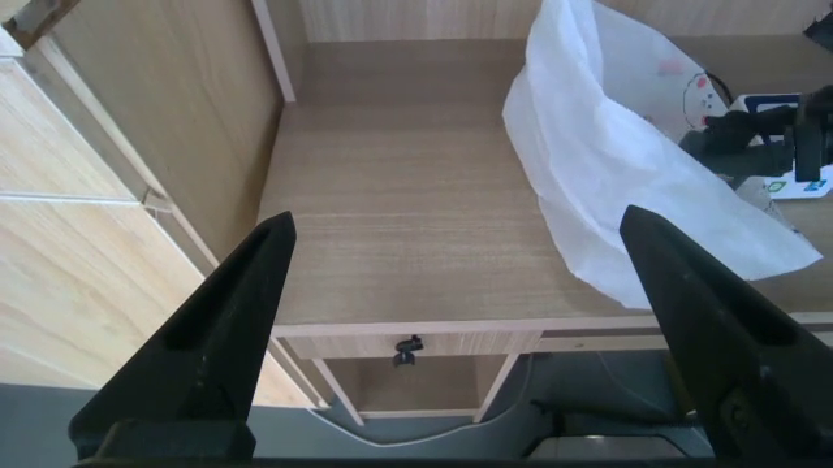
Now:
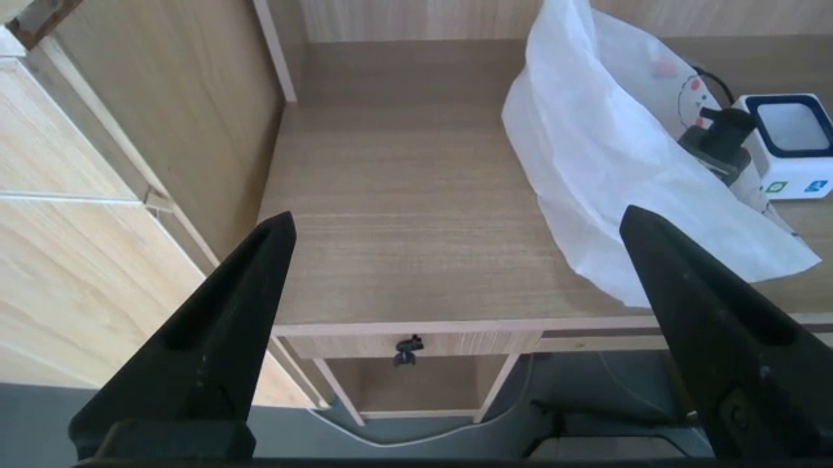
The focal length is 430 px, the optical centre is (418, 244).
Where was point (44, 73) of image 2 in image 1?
[42, 74]
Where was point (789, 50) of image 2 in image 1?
[788, 49]
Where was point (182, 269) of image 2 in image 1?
[181, 270]
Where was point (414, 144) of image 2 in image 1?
[413, 144]
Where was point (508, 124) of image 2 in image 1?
[508, 123]
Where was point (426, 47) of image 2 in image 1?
[425, 47]
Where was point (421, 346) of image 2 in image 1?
[420, 346]
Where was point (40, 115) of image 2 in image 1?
[38, 115]
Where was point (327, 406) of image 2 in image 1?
[326, 406]
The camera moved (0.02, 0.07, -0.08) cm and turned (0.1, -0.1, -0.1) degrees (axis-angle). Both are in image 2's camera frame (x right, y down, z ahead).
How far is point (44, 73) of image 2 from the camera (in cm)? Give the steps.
Match in image 1: (42, 74)
Lens distortion: small
Without the rotation = (42, 74) rotated by (-0.1, 0.1, 0.1) degrees = (44, 74)
Disparity in y = 74 − 73 = 1 px, too small to triangulate
Depth ≈ 25.8 cm
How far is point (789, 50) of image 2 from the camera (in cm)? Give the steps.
Match in image 1: (788, 49)
Lens distortion: small
Without the rotation = (788, 49) rotated by (-0.1, 0.1, 0.1) degrees = (789, 50)
Disparity in x = 789 − 789 = 0 px, too small to triangulate
Depth ≈ 66.9 cm
